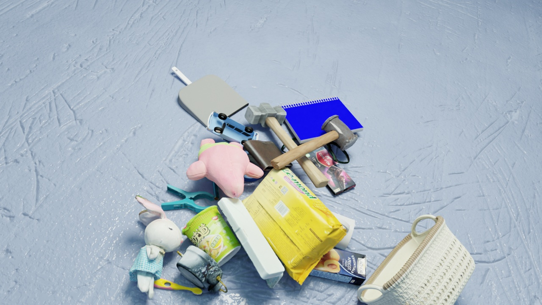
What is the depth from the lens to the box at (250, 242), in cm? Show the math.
Edges: (224, 197), (277, 283)
True size across the view ~ 21.8 cm
Size in pixels = sqrt((277 - 224)**2 + (283 - 197)**2) = 101 px
Focal length ~ 390 px
Distance = focal length * true size / size in pixels = 390 * 21.8 / 101 = 84.2 cm
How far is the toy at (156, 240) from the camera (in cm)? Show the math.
Edges: (159, 206), (150, 298)
True size across the view ~ 19.3 cm
Size in pixels = sqrt((159 - 150)**2 + (298 - 206)**2) = 92 px
Distance = focal length * true size / size in pixels = 390 * 19.3 / 92 = 81.8 cm
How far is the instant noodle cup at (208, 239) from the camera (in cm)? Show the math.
Edges: (195, 215), (234, 254)
True size across the view ~ 12.4 cm
Size in pixels = sqrt((234 - 195)**2 + (254 - 215)**2) = 55 px
Distance = focal length * true size / size in pixels = 390 * 12.4 / 55 = 87.9 cm
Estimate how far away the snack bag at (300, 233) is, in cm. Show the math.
Edges: (256, 187), (324, 255)
True size across the view ~ 21.5 cm
Size in pixels = sqrt((324 - 256)**2 + (255 - 187)**2) = 96 px
Distance = focal length * true size / size in pixels = 390 * 21.5 / 96 = 87.3 cm
